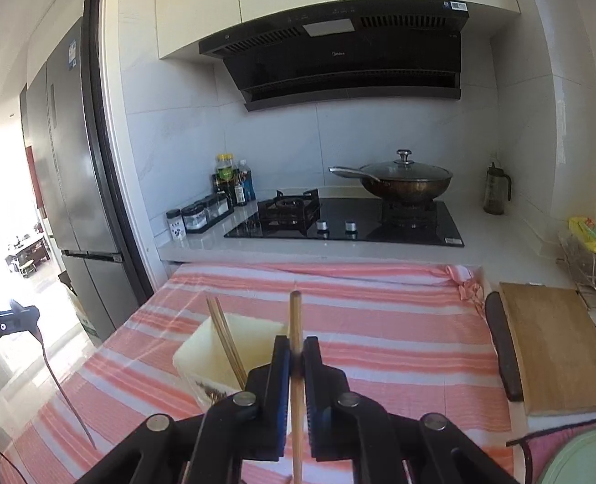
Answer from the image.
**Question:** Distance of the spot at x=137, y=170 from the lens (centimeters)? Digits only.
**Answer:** 81.8

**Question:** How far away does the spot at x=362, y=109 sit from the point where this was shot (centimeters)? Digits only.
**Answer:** 104.1

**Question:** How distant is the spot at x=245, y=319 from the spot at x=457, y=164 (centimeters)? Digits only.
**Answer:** 103.2

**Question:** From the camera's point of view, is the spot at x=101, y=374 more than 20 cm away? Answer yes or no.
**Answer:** yes

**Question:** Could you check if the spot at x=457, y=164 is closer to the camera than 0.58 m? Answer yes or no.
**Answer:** no

